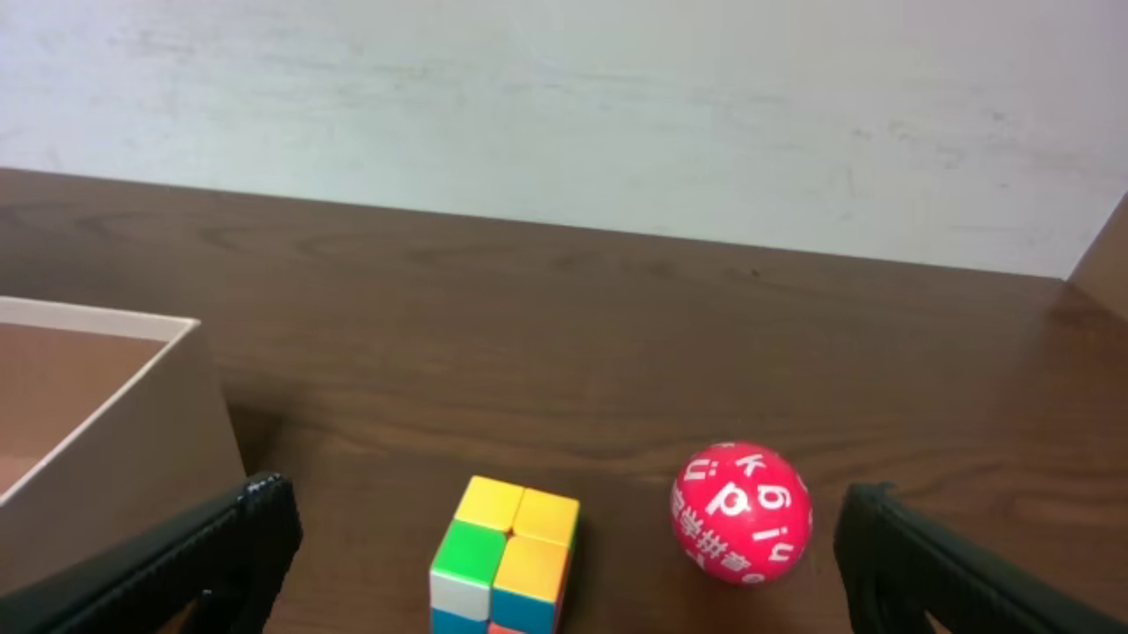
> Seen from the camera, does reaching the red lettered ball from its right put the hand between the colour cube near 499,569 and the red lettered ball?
no
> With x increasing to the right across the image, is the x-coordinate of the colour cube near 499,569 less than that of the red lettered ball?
yes
